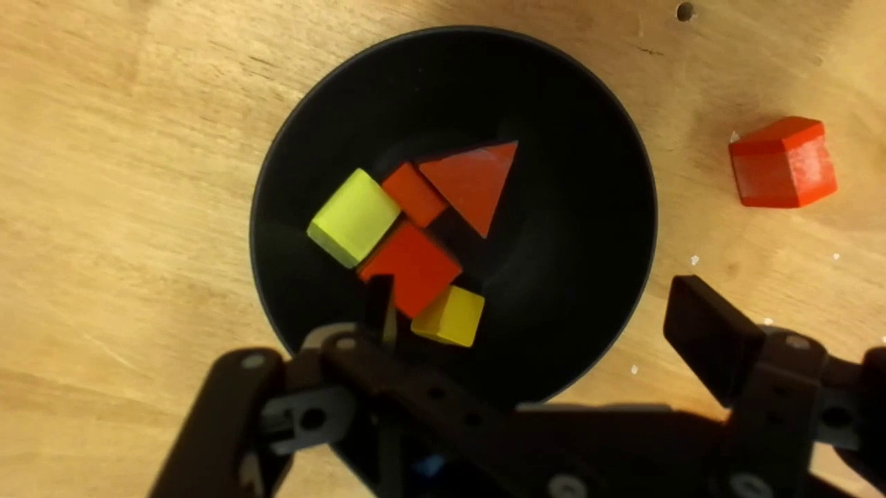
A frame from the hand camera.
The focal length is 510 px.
Before the grasp: does the pale yellow block at [355, 217] fit within a 8 cm grip aperture? Yes.
How long does the small red block at [414, 193] measure from end to end in cm? No need to be exact. Number only. 3
To grasp the deeper yellow block at [451, 317], what opening width is needed in cm? No need to be exact. Number only. 3
The black bowl at [567, 158] is how far from the larger red block at [414, 270] in cm? No need to be exact. Number only. 9
